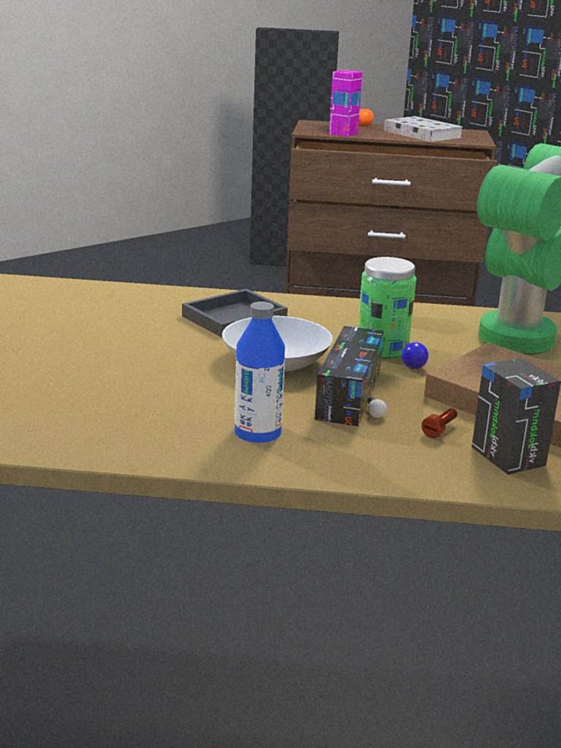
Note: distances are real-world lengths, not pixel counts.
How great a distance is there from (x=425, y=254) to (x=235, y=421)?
1816 millimetres

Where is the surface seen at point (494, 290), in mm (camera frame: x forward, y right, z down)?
(4292, 963, -376)

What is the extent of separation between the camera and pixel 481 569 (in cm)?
236.3

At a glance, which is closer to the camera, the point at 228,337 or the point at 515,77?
the point at 228,337

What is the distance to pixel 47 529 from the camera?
2.445 meters

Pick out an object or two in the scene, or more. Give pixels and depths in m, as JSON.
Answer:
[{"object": "bolt", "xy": [437, 423], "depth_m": 1.294}, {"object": "tray", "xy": [226, 310], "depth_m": 1.719}]

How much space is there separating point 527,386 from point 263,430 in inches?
13.59

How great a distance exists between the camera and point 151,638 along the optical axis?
2.085m

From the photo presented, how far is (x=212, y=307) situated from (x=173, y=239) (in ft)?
10.413

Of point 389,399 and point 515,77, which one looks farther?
point 515,77

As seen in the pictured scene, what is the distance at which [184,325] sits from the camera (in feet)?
5.419

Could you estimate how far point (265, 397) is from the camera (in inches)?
49.28

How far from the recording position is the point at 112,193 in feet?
15.234

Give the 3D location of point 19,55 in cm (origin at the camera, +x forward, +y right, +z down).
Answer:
(411.8, -112.6, -137.1)

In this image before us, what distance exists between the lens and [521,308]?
1.585 metres

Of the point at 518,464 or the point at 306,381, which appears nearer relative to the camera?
the point at 518,464

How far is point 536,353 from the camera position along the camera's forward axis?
1593 millimetres

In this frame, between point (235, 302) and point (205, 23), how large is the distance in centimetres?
331.1
